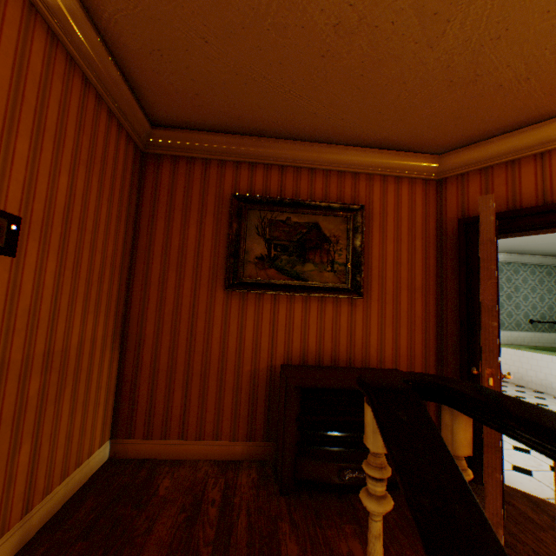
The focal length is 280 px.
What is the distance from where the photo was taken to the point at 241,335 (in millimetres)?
2775

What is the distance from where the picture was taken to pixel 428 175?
307 centimetres

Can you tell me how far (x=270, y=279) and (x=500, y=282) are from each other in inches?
292

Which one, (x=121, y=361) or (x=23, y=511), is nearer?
(x=23, y=511)

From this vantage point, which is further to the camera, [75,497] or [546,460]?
[546,460]

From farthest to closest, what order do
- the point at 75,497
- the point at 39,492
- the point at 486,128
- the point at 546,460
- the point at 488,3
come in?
the point at 546,460 → the point at 486,128 → the point at 75,497 → the point at 39,492 → the point at 488,3

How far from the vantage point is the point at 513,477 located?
8.55 ft

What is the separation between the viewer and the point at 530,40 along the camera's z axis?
174cm

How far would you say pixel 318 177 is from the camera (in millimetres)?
3006

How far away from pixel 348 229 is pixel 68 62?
2522 mm

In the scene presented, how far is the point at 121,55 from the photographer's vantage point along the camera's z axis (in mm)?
2004

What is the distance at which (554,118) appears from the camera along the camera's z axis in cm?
236

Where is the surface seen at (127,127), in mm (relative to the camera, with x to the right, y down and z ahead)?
(-1334, -1334, 2461)

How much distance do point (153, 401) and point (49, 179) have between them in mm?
2034

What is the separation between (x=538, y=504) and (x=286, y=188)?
138 inches

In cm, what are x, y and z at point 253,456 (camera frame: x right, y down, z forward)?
(-24, 171, 266)

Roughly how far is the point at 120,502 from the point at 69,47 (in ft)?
10.00

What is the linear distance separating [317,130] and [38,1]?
2078 mm

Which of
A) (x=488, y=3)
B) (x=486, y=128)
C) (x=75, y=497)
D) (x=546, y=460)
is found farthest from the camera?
(x=546, y=460)

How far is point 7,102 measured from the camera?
1.35 m

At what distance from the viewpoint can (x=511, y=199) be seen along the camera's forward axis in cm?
261

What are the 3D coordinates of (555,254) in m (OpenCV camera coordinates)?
(7.19, -0.60, 7.20)

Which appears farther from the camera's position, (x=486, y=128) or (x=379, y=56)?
(x=486, y=128)
